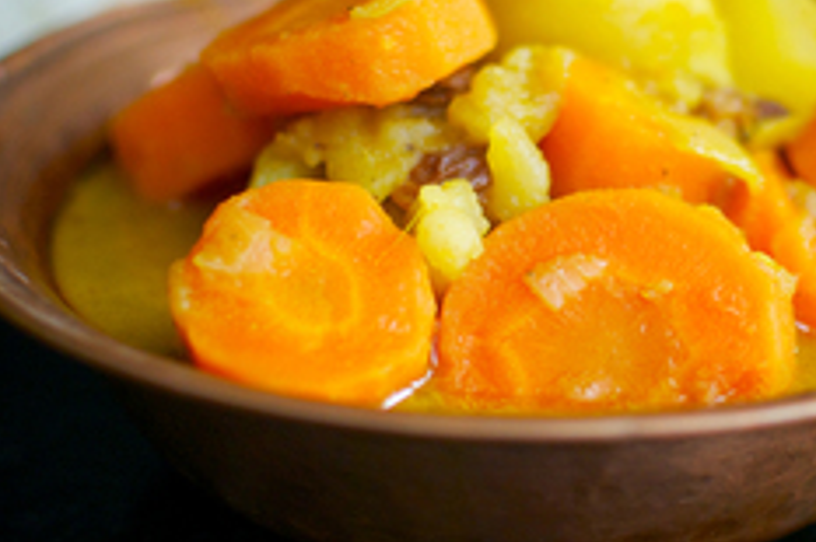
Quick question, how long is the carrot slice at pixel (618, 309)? 1.4 inches
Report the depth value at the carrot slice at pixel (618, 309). 7.6 inches
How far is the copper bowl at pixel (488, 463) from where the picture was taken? 7.0 inches
